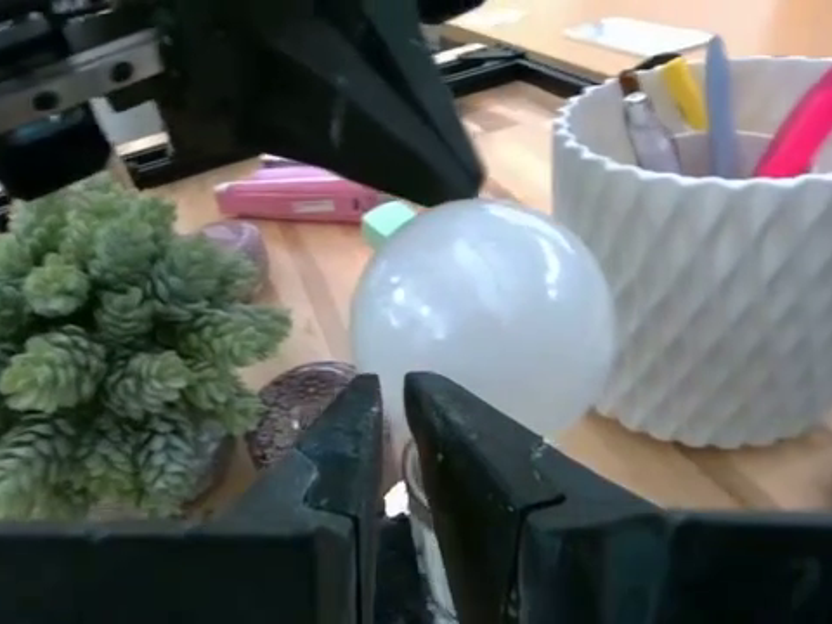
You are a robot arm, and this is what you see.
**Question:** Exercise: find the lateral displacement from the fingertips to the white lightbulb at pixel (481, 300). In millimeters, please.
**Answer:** It comes to 17 millimeters right.

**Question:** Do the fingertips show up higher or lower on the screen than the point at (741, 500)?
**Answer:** The fingertips are higher in the picture.

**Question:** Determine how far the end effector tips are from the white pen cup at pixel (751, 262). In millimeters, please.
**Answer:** Around 129 millimeters, I'd say.

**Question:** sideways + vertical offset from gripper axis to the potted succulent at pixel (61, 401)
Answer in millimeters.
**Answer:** The alignment correction needed for the potted succulent at pixel (61, 401) in the gripper frame is 92 millimeters left and 24 millimeters down.

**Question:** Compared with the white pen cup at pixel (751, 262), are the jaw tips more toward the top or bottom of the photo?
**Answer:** The jaw tips are closer to the bottom edge than the white pen cup at pixel (751, 262).

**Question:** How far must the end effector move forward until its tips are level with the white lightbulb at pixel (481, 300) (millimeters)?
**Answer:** 17 millimeters more.

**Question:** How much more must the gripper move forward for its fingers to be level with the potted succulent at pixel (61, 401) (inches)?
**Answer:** The potted succulent at pixel (61, 401) is 1.7 inches ahead.

